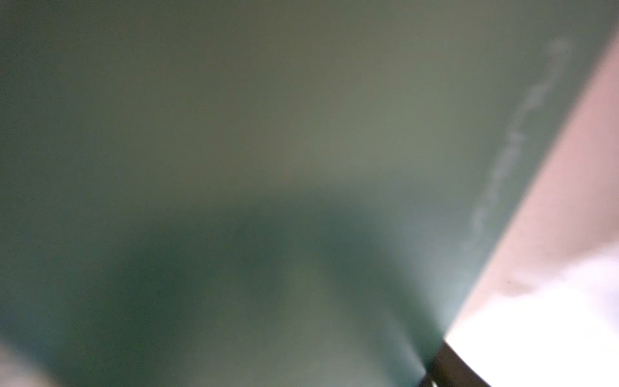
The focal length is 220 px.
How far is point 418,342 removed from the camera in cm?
7.5

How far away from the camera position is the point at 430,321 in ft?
0.25

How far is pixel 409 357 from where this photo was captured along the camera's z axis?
0.08 m

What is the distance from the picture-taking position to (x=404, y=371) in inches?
3.20

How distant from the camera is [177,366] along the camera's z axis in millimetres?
65

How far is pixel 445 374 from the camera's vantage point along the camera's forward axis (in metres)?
0.06

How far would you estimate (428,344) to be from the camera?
0.07 metres

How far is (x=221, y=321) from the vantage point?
0.196 ft
